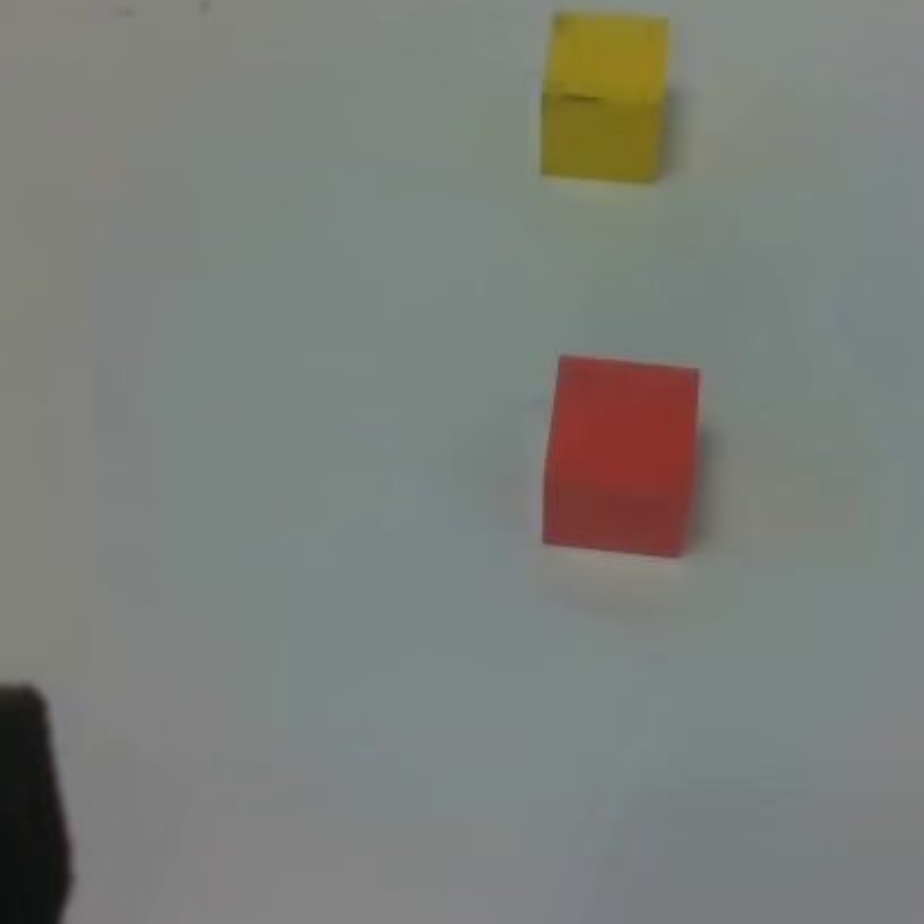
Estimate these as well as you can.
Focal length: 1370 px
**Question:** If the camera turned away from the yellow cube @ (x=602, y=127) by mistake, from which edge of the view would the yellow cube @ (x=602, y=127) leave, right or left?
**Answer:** right

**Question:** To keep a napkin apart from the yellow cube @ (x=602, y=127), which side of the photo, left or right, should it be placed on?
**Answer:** left

